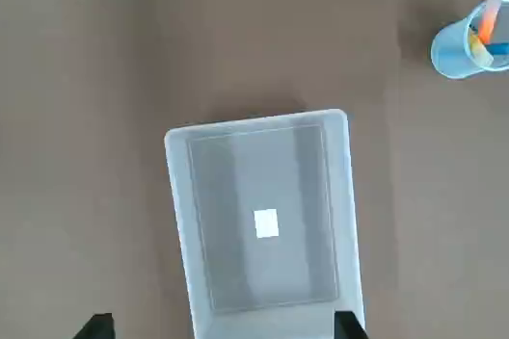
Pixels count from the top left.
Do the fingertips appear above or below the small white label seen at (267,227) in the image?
below
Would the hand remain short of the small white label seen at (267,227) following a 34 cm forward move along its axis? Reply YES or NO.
YES
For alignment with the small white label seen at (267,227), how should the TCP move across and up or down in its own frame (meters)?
0.038 right and 0.068 down
